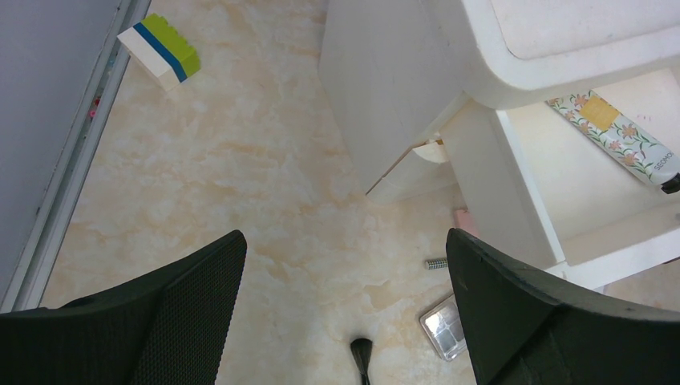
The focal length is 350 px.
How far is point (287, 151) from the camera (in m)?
0.394
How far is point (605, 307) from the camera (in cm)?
6.6
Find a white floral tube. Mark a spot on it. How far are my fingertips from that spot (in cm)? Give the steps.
Where the fingertips would meet: pixel (345, 237), depth: about 14.9 cm
White floral tube: pixel (631, 146), depth: about 25.2 cm
Ahead = object depth - fingertip depth = 25.2 - 14.9 = 10.3 cm
Right of the fingertips: about 21.0 cm
Down from the fingertips: about -5.3 cm
Distance = sqrt(ahead^2 + right^2 + down^2) = sqrt(10.3^2 + 21.0^2 + (-5.3)^2) = 24.0 cm
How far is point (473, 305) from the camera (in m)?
0.117
